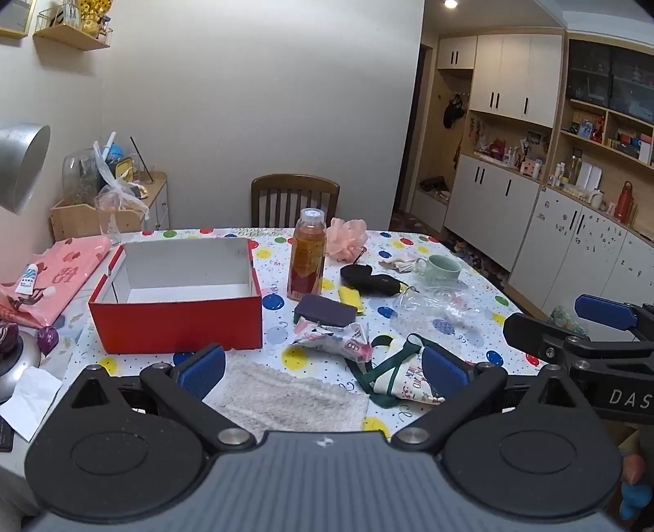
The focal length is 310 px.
Q: Distance of the spot at pixel (354,31) from the lens? Answer in a sentence.
A: It's roughly 1.18 m from the lens.
Q: Okay, how far behind the spot at pixel (304,170) does the spot at pixel (525,157) sit? Answer in a sentence.
A: The gap is 0.62 m.
Q: Could you check if the spot at pixel (245,210) is closer to the camera than 4 m?
A: Yep
